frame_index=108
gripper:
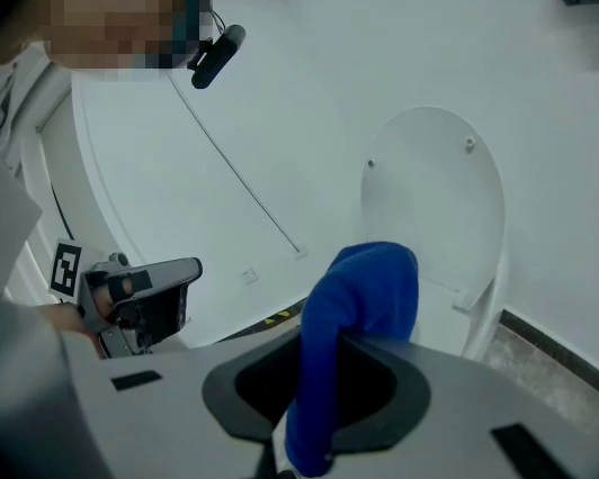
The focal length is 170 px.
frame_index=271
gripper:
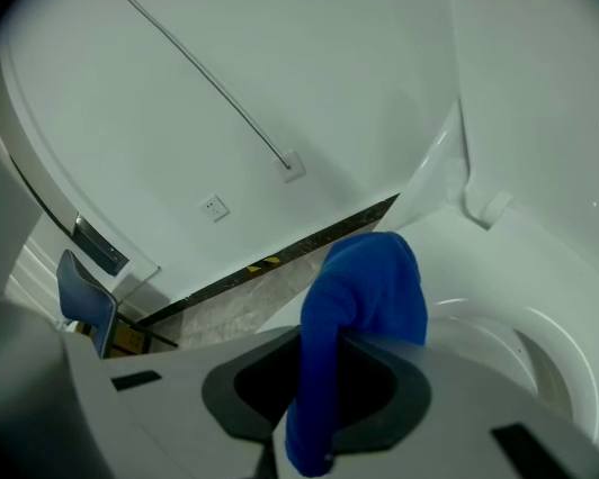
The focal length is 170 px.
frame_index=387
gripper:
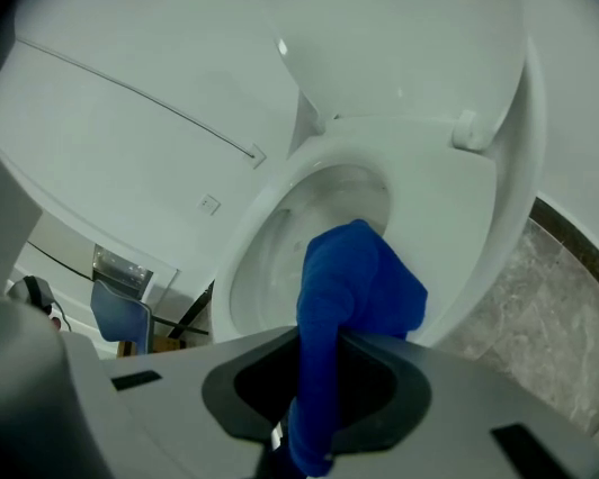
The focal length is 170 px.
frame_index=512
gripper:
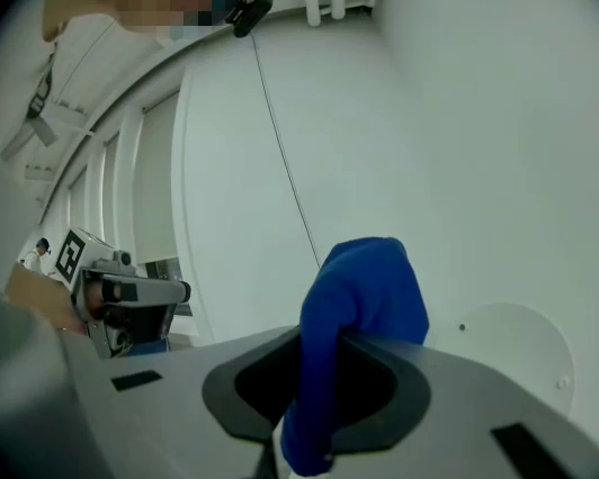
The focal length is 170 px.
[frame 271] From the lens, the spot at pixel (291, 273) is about 798 mm away.
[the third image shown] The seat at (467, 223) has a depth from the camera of 89 mm.
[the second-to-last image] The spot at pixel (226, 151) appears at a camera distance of 728 mm.
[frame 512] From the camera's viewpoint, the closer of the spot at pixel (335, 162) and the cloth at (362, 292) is the cloth at (362, 292).
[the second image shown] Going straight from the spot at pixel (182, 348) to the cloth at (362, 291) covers 1179 mm.
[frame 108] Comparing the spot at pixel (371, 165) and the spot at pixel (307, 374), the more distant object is the spot at pixel (371, 165).
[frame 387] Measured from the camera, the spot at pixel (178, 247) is 936 mm away.
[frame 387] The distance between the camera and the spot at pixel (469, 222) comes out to 89 mm.
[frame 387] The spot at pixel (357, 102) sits 221 mm from the camera.
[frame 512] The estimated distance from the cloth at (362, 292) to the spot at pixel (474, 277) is 789 mm.
